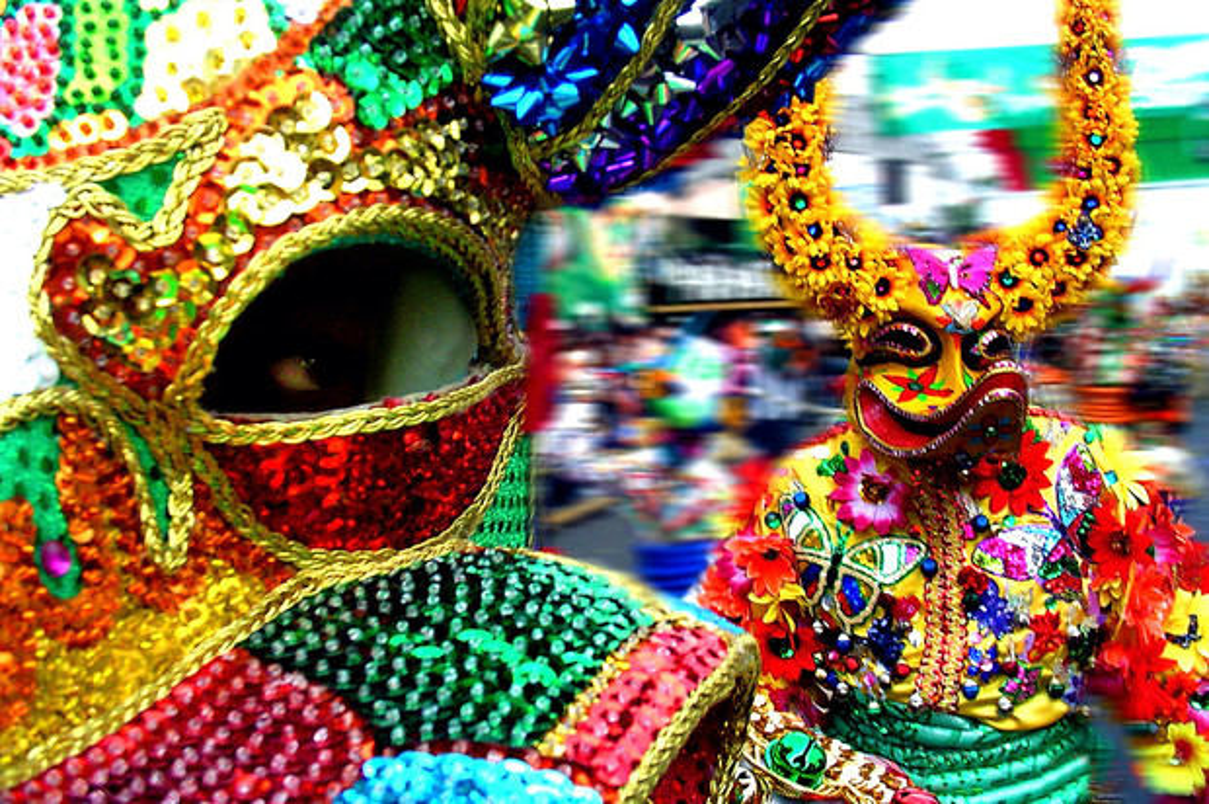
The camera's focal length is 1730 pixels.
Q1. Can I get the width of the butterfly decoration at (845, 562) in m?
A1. 0.17 m

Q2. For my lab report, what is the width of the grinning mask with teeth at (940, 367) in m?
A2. 0.22 m

